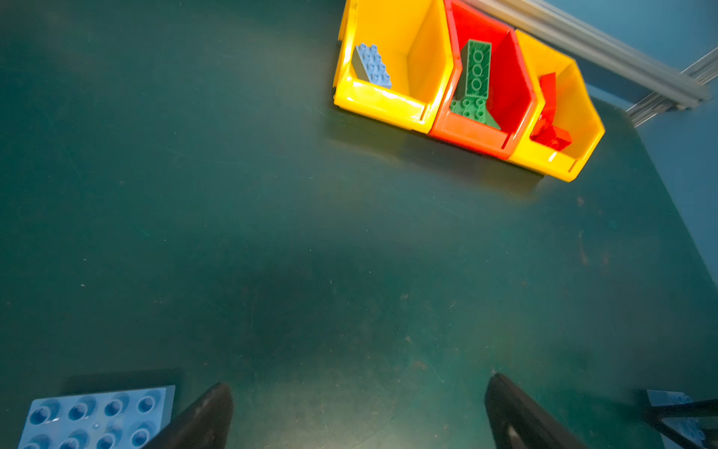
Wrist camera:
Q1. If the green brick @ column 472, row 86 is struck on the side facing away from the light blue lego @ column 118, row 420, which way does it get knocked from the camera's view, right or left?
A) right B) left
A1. B)

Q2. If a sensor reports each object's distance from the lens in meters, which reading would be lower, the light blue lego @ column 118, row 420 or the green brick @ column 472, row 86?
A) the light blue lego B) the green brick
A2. A)

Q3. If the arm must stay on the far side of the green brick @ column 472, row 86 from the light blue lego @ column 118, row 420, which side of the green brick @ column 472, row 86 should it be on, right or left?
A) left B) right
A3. B)

